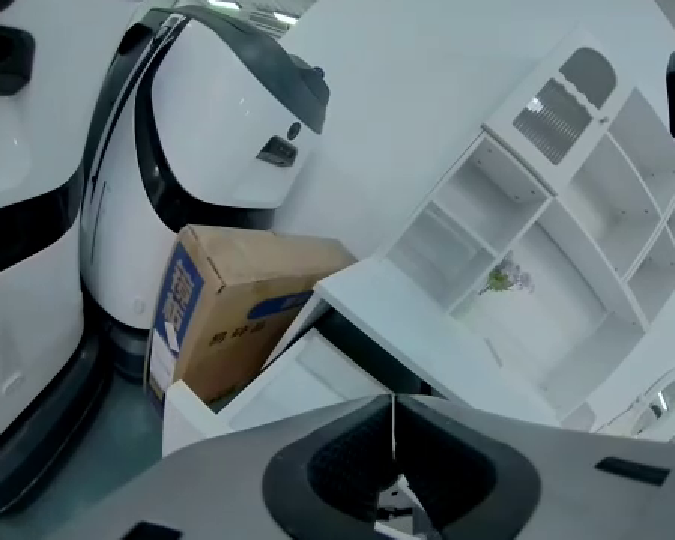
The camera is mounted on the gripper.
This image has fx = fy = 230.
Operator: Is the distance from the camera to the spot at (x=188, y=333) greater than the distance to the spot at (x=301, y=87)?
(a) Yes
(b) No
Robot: b
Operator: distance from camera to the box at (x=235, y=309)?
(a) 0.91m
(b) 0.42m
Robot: b
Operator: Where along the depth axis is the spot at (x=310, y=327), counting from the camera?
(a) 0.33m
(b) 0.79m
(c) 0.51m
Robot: c
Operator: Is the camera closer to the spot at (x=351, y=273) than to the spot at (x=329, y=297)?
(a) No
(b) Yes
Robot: a
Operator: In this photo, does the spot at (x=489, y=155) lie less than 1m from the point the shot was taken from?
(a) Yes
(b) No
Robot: a
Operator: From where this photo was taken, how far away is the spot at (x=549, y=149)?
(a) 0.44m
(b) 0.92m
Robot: a
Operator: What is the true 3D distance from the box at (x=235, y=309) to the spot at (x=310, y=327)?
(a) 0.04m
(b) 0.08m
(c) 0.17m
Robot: c
